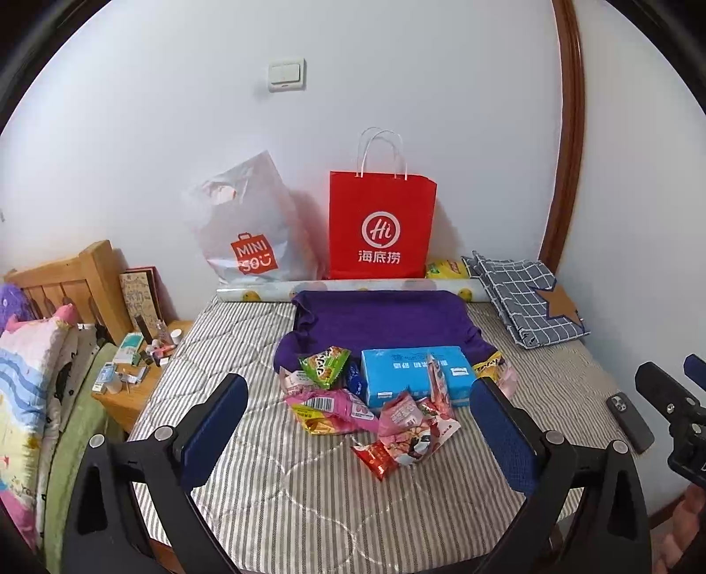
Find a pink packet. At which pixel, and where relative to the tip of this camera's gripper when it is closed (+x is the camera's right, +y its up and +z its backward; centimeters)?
[333, 404], offset (-2.8, -8.4, -16.7)

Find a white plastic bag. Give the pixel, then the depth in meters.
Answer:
(247, 229), 0.518 meters

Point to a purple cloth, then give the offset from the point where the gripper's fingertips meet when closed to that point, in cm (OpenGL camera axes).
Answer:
[380, 324], offset (4.3, -1.2, -40.6)

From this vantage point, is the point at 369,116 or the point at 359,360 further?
the point at 369,116

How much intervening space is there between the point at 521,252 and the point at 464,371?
0.61 metres

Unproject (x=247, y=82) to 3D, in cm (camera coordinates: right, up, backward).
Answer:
(-26.6, 52.5, -45.6)

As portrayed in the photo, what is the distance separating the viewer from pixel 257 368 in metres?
0.42

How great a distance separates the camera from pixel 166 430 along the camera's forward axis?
62 mm

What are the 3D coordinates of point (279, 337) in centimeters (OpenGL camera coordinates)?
(-14.7, -6.9, -49.4)

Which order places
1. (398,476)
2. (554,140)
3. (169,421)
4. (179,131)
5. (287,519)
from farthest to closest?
(554,140)
(179,131)
(169,421)
(398,476)
(287,519)

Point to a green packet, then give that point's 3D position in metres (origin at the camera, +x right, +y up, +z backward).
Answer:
[324,365], at (-0.044, -0.085, -0.348)

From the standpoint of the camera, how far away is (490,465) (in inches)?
10.88

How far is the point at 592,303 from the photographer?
55.6 cm

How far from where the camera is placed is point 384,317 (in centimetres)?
55.6

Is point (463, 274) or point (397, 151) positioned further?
point (463, 274)

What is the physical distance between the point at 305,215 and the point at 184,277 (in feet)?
1.43

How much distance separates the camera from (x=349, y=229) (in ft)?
1.92

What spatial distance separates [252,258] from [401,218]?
1.115ft

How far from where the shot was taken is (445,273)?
67.3 cm

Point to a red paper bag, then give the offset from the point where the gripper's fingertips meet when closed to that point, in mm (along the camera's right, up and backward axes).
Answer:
(382, 229), offset (53, 192, -457)

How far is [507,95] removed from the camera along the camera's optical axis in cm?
49.1

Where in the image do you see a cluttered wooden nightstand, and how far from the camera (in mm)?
[133, 375], 557 mm

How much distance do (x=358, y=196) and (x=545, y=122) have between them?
62.3 cm
